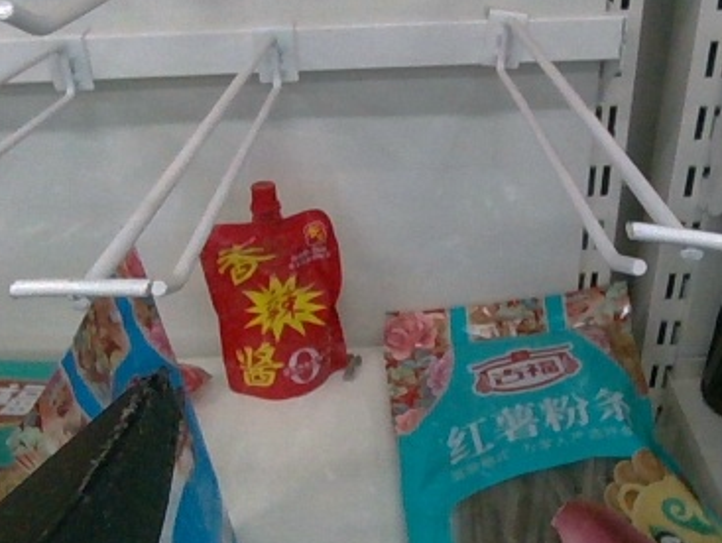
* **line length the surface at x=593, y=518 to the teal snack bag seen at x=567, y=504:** 1.7 centimeters
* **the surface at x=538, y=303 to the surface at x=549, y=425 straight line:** 14.5 centimeters
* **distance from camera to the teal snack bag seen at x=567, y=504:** 45.3 centimeters
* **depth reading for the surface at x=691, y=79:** 55.0 centimeters
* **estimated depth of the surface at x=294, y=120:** 55.7 centimeters
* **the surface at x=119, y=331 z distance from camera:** 36.9 centimeters
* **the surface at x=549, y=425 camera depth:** 50.8 centimeters
